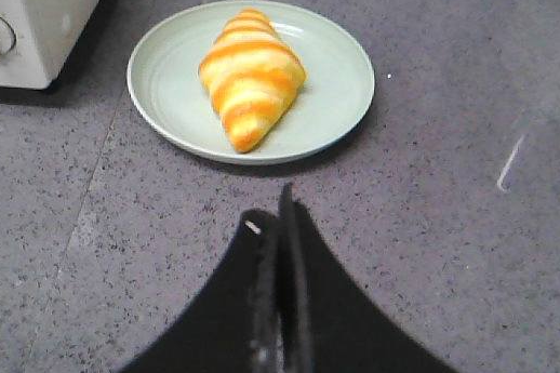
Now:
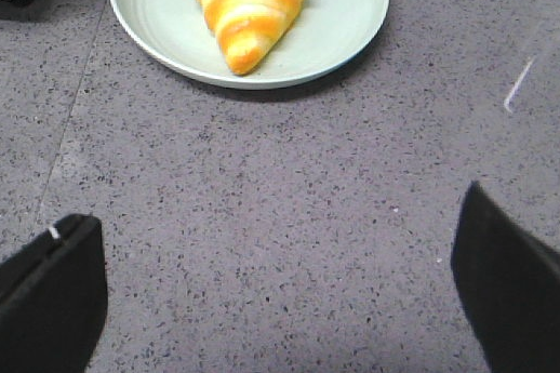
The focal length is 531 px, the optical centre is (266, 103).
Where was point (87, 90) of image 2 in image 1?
[103, 167]
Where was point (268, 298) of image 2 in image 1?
hidden
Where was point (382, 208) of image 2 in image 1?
[373, 273]
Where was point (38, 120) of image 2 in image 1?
[59, 194]
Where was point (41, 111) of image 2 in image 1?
[62, 186]
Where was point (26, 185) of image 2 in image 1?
[46, 253]
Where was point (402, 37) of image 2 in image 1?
[388, 119]
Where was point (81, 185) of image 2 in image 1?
[96, 253]
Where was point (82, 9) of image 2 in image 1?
[102, 96]
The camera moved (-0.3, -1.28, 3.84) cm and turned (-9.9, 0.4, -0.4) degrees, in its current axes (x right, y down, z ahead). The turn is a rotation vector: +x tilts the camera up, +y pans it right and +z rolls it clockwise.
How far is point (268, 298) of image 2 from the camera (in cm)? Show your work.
In image 1: hidden, so can't triangulate
Estimated depth ≈ 27.2 cm
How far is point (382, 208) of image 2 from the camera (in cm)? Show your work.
In image 1: (373, 273)
Lens distortion: small
With the camera's turn undone = (373, 273) rotated by (9.9, -0.4, 0.4) degrees = (364, 177)
Parallax in y = 177 - 208 = -31 px
Pixels from centre = 177 - 103 = 74 px
Depth = (focal length · move down - pixels from centre · move ahead) / parallax = (531 · (-1.28) - 74 · 3.84) / (-31) = (-679.68 - 284.16) / (-31) = -963.84 / (-31) = 31.1 cm
